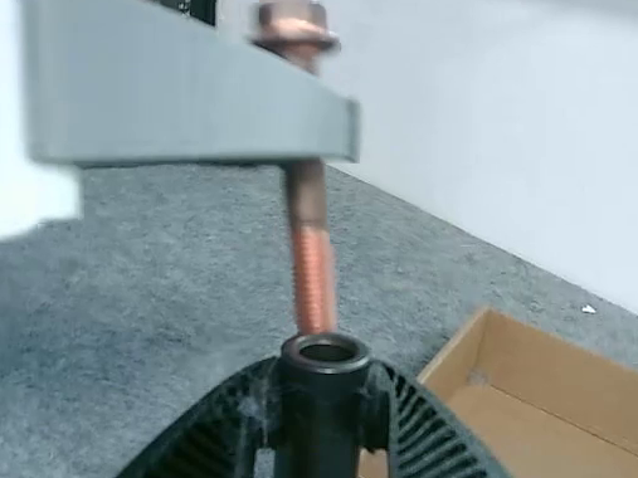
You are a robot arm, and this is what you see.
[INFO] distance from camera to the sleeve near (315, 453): 11.5 cm
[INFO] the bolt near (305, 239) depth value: 14.2 cm
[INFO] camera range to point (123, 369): 31.6 cm
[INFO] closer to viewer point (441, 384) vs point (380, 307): point (441, 384)
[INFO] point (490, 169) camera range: 51.0 cm
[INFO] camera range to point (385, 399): 11.2 cm
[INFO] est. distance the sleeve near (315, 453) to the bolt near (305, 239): 5.1 cm
